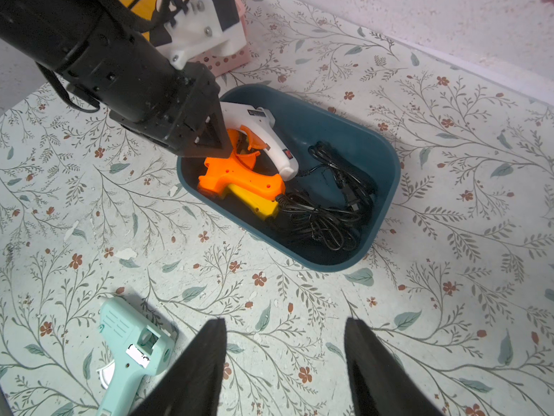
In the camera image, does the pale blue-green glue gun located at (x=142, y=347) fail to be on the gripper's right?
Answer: Yes.
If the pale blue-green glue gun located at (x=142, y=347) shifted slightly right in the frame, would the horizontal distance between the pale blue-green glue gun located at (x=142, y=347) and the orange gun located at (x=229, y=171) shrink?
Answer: Yes.
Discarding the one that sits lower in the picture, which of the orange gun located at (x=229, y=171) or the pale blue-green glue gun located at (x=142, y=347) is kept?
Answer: The orange gun.
